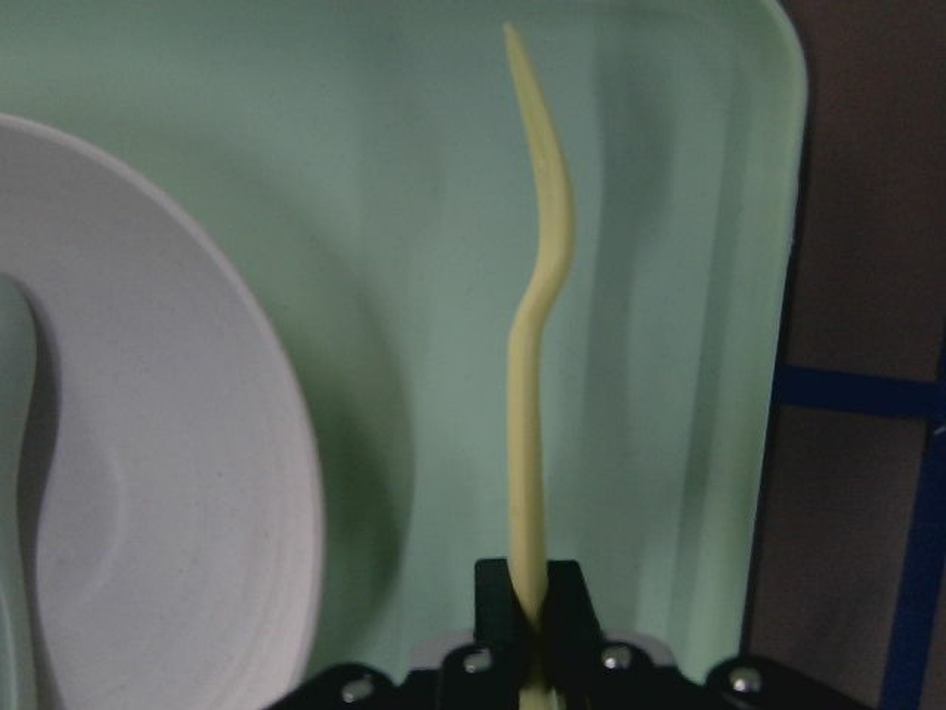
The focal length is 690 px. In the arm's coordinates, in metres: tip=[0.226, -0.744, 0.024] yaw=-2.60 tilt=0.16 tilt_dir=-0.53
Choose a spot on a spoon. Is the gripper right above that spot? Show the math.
Spoon: at (18, 336)
Spot straight below the gripper: (527, 604)
Offset right in the image ≈ -0.128 m
Offset up in the image ≈ 0.067 m
Image right, in the arm's axes = (cos(yaw), sin(yaw)) = (cos(-2.60), sin(-2.60)) = (-0.857, -0.516)
Image up, in the arm's axes = (-sin(yaw), cos(yaw)) = (0.516, -0.857)
Move = offset right · image right + offset up · image up = -0.128 · (-0.857, -0.516) + 0.067 · (0.516, -0.857) = (0.144, 0.009) m
New position = tip + move = (0.226, -0.744) + (0.144, 0.009) = (0.370, -0.735) m
Length of the move = √(0.144² + 0.009²) = 0.144 m
Lined up (within 0.02 m)? 0.144 ≥ 0.02, so no
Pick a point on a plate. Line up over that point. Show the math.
Plate: at (172, 494)
Spot straight below the gripper: (527, 604)
Offset right in the image ≈ -0.091 m
Offset up in the image ≈ 0.025 m
Image right, in the arm's axes = (cos(yaw), sin(yaw)) = (cos(-2.60), sin(-2.60)) = (-0.857, -0.516)
Image up, in the arm's axes = (-sin(yaw), cos(yaw)) = (0.516, -0.857)
Move = offset right · image right + offset up · image up = -0.091 · (-0.857, -0.516) + 0.025 · (0.516, -0.857) = (0.091, 0.026) m
New position = tip + move = (0.226, -0.744) + (0.091, 0.026) = (0.317, -0.718) m
Length of the move = √(0.091² + 0.026²) = 0.095 m
Lined up to begin with (within 0.02 m)? 0.095 ≥ 0.02, so no
